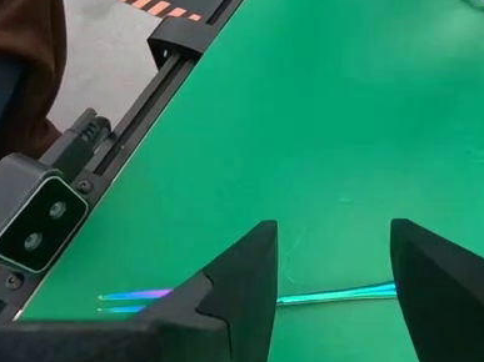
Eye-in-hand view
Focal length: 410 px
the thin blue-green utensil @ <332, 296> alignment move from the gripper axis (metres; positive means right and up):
(0.009, -0.087)
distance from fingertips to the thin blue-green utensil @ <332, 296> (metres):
0.121
